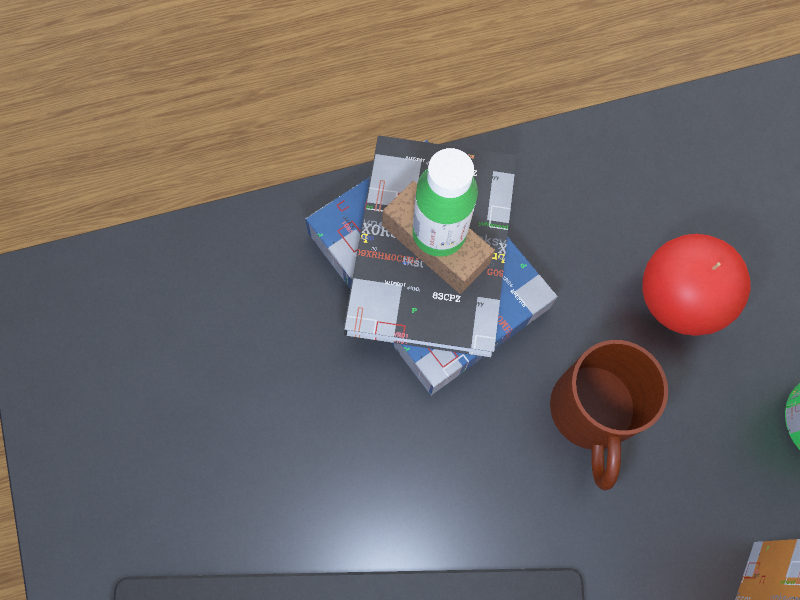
The estimated width of the bottle at (444, 203) is 4 centimeters.
Seen from the camera, the mug at (610, 398) lies at a depth of 68 centimeters.
